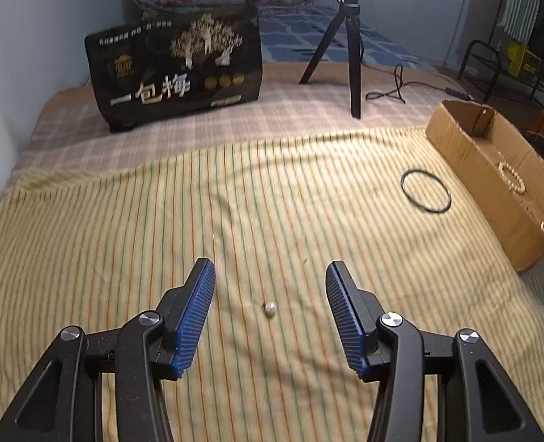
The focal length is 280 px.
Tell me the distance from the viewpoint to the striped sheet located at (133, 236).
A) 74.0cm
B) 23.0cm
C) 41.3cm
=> B
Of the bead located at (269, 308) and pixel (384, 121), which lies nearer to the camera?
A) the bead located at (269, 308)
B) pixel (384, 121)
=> A
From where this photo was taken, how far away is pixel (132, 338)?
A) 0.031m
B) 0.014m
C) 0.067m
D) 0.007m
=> C
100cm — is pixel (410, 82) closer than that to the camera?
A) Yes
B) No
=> A
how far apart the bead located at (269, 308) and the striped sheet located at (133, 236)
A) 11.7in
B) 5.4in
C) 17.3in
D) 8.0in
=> B
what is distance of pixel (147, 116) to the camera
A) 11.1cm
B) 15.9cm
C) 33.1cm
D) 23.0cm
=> C
